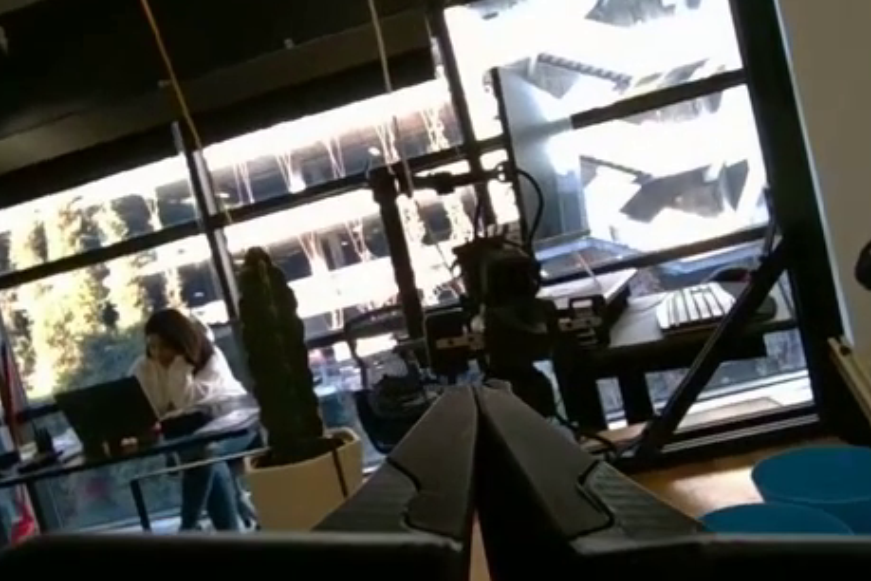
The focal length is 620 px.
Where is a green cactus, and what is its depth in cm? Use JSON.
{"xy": [272, 325], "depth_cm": 65.6}
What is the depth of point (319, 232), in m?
3.381
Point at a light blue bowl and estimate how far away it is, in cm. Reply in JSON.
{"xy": [851, 481], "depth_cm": 55.3}
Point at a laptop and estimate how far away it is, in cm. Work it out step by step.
Pixel: (107, 407)
Edge pixels: (72, 427), (151, 407)
Span in pixels = sqrt((151 - 72)^2 + (427 - 407)^2) = 81 px
Physical span: about 32.0 cm
Distance = focal length * physical span / span in pixels = 620 * 32.0 / 81 = 244.9 cm
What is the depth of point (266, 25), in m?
3.007
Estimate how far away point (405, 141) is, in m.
3.301
